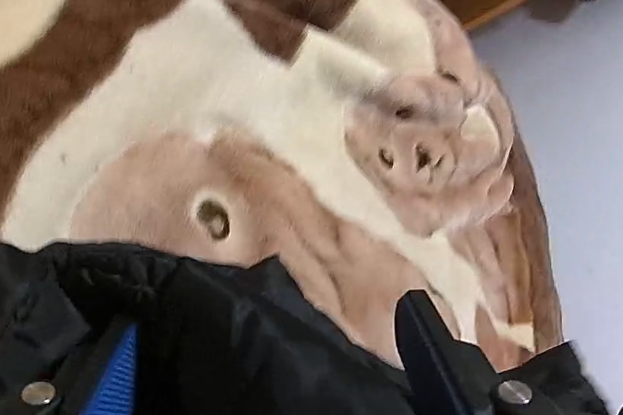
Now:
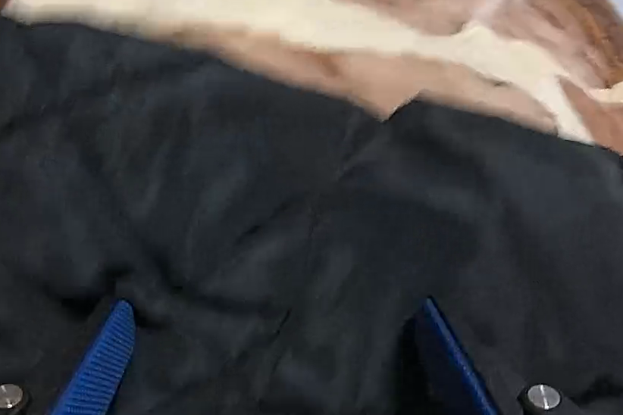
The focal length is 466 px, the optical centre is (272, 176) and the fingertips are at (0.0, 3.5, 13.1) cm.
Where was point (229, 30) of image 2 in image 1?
[282, 165]
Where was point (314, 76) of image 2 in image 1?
[325, 235]
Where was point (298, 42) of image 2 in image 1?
[323, 198]
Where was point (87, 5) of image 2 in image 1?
[196, 80]
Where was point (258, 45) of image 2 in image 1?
[296, 189]
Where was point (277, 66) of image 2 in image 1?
[305, 215]
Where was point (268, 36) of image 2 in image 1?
[306, 184]
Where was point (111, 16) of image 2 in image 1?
[209, 107]
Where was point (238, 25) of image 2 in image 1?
[290, 163]
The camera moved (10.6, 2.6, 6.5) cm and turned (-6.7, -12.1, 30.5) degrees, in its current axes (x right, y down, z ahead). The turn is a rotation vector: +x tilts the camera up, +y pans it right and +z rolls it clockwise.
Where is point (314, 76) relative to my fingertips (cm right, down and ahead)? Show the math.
Same point in image 1: (325, 235)
Lens distortion: small
With the camera's turn undone = (325, 235) rotated by (6.7, 12.1, -30.5) degrees = (433, 121)
Shift in x = 433 - 314 = 119 px
Pixels from centre = 433 - 272 = 161 px
Depth = (focal length * move right - pixels from centre * move ahead) / shift = (466 * 10.6 - 161 * 6.5) / 119 = (4939.6 - 1046.5) / 119 = 3893.1 / 119 = 32.7 cm
Right of the camera: about 3.1 cm
Down from the camera: about -7.1 cm
From the fingertips = (right, down, depth) - fingertips = (3.1, -7.1, 32.7) - (0.0, 3.5, 13.1) = (3.1, -10.6, 19.6) cm
If I closed now, would that point be between the fingertips? no
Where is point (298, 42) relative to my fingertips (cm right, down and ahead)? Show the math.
Same point in image 1: (323, 198)
Lens distortion: small
With the camera's turn undone = (323, 198) rotated by (6.7, 12.1, -30.5) degrees = (412, 88)
Shift in x = 412 - 298 = 114 px
Pixels from centre = 412 - 272 = 140 px
Depth = (focal length * move right - pixels from centre * move ahead) / shift = (466 * 10.6 - 140 * 6.5) / 114 = (4939.6 - 910) / 114 = 4029.6 / 114 = 35.3 cm
Right of the camera: about 2.1 cm
Down from the camera: about -10.5 cm
From the fingertips = (right, down, depth) - fingertips = (2.1, -10.5, 35.3) - (0.0, 3.5, 13.1) = (2.1, -14.0, 22.2) cm
If I closed now, would that point be between the fingertips? no
